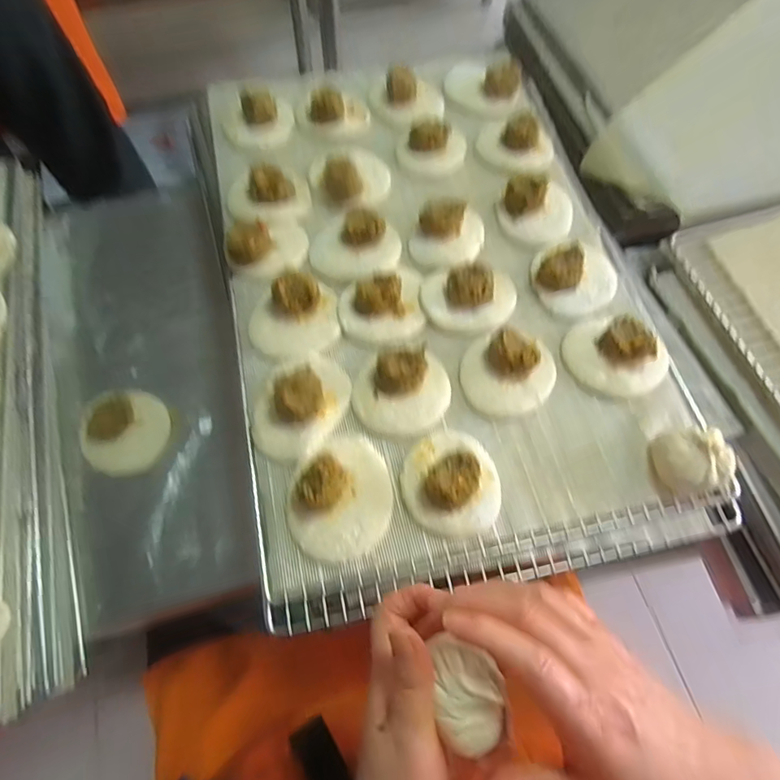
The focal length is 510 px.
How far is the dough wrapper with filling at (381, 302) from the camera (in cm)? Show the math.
Edges: (338, 315), (425, 315)
Real span ≈ 8.1 cm
Span in the image = 425 - 338 = 87 px
Depth = focal length * real span / span in the image = 510 * 8.1 / 87 = 47.5 cm
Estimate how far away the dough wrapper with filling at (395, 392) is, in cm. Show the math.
Edges: (351, 391), (451, 391)
Real span ≈ 8.6 cm
Span in the image = 451 - 351 = 100 px
Depth = focal length * real span / span in the image = 510 * 8.6 / 100 = 43.9 cm
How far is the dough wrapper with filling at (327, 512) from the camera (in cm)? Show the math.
Edges: (340, 435), (340, 563)
Real span ≈ 10.0 cm
Span in the image = 563 - 435 = 128 px
Depth = focal length * real span / span in the image = 510 * 10.0 / 128 = 39.8 cm
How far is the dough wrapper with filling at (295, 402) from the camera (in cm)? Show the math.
Edges: (293, 361), (293, 462)
Real span ≈ 8.6 cm
Span in the image = 462 - 361 = 101 px
Depth = focal length * real span / span in the image = 510 * 8.6 / 101 = 43.4 cm
